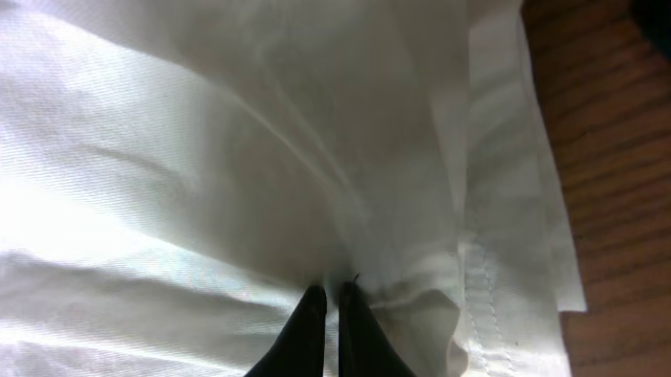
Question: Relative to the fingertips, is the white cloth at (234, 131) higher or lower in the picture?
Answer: higher

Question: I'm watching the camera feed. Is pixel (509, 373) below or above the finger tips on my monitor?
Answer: below

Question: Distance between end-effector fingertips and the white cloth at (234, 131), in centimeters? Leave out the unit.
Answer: 5.5

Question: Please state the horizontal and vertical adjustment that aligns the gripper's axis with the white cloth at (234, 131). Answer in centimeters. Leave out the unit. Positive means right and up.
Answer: (-2.4, 4.9)

